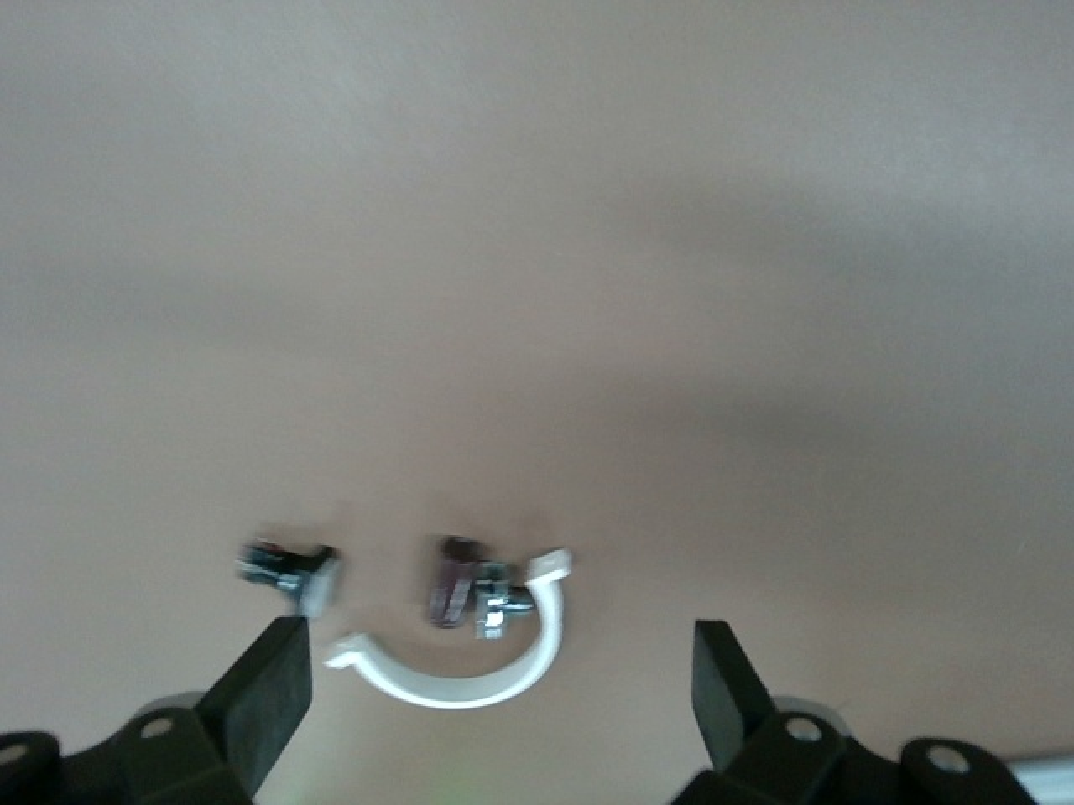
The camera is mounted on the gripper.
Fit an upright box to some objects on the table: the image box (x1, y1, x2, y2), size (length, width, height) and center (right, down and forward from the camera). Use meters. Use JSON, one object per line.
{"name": "white curved plastic handle", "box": [324, 550, 571, 709], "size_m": [0.198, 0.100, 0.021], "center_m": [-0.047, 0.183, 0.487]}

